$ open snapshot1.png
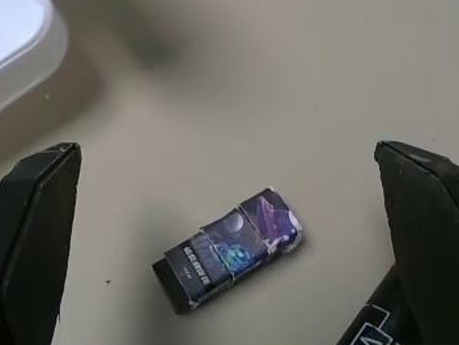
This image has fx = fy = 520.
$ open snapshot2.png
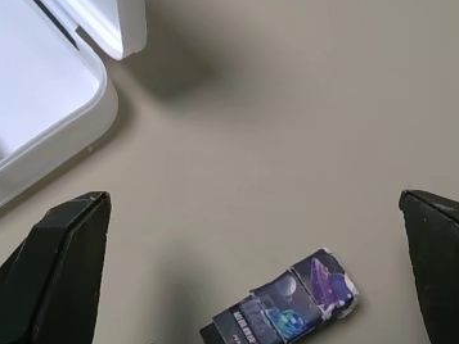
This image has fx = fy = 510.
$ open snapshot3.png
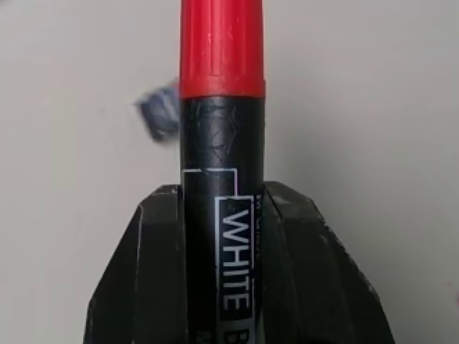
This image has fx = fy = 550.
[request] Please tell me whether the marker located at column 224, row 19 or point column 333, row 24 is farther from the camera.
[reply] Point column 333, row 24
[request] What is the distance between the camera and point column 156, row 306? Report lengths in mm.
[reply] 82 mm
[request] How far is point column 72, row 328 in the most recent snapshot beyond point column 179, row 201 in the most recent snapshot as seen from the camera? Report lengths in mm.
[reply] 96 mm
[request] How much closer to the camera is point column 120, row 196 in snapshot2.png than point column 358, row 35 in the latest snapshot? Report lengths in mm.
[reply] 61 mm
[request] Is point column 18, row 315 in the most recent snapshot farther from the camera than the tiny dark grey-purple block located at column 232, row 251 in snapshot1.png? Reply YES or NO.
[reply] YES
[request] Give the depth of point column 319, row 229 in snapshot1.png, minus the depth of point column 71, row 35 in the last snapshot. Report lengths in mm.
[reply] -53 mm
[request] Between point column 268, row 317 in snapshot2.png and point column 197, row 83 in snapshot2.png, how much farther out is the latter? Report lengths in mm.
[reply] 54 mm
